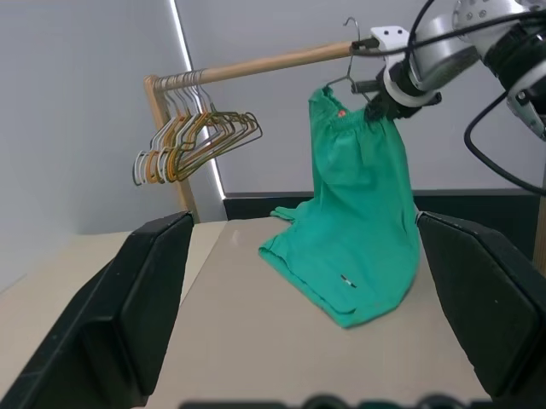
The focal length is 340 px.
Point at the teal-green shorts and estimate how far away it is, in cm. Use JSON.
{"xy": [363, 213], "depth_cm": 54.9}
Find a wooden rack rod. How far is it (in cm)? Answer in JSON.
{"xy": [255, 65], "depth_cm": 66.7}
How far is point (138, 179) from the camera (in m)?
0.647
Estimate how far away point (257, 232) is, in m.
0.650
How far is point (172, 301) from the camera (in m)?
0.083
